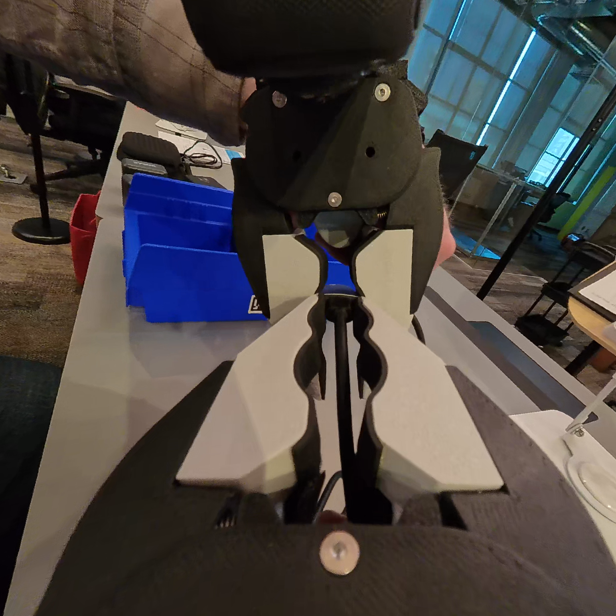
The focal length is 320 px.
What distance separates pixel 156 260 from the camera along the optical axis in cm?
33.5

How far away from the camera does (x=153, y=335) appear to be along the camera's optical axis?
1.215 ft

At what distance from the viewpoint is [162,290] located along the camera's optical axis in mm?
360

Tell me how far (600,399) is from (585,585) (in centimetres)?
43.4

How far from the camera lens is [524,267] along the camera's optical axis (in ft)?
13.324

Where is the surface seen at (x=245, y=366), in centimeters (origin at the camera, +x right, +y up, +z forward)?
(-1.8, -1.7, 9.4)

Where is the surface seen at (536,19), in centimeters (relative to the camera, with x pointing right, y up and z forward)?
(312.5, 389.3, 440.3)

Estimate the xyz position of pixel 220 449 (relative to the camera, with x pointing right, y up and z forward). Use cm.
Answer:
(-1.9, -3.1, 6.9)

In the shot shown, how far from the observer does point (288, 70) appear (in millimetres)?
66

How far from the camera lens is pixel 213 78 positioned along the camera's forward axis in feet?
0.655

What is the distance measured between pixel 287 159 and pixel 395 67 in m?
0.053

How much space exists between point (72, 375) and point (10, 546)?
0.138 meters

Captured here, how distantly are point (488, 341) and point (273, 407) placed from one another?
24.16 inches

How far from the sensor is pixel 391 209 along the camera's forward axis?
0.143 m

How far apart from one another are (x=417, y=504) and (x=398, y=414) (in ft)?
0.072

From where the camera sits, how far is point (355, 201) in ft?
0.457

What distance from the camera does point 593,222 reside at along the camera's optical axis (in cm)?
451.7

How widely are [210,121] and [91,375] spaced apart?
0.242 metres
